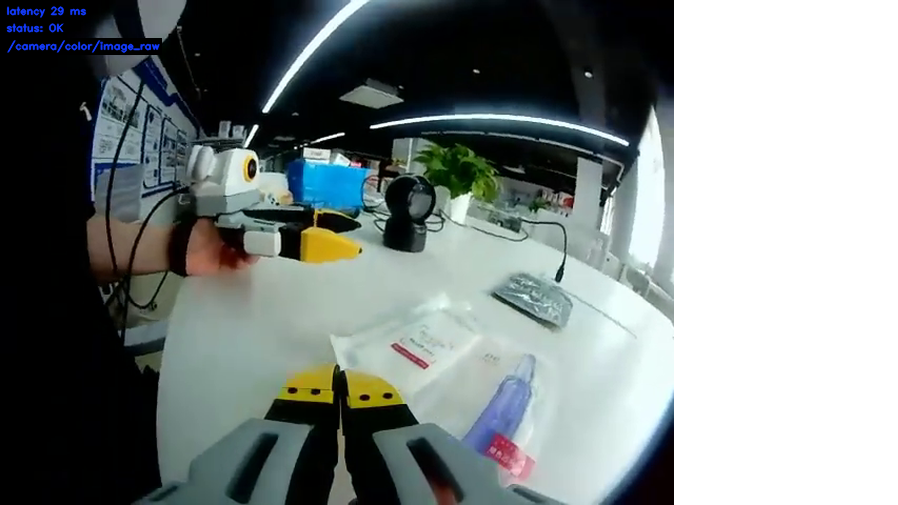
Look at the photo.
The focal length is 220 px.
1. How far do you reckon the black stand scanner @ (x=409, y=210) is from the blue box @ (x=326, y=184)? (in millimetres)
347
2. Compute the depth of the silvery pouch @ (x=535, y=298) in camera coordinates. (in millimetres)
238
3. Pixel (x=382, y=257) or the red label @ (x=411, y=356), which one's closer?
red label @ (x=411, y=356)
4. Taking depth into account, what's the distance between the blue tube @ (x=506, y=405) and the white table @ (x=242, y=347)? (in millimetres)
196
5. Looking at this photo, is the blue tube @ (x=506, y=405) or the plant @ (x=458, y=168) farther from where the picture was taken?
plant
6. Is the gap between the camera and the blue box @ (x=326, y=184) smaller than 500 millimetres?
no
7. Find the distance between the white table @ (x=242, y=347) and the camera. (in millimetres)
148
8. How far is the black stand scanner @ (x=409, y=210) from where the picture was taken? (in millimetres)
372
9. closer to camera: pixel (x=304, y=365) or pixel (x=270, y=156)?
pixel (x=304, y=365)
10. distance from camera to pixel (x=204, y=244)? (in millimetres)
214
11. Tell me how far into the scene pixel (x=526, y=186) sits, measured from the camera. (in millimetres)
3923
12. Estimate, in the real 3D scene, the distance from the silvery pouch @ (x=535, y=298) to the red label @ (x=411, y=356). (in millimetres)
238
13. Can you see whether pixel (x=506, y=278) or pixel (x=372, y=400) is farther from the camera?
pixel (x=506, y=278)
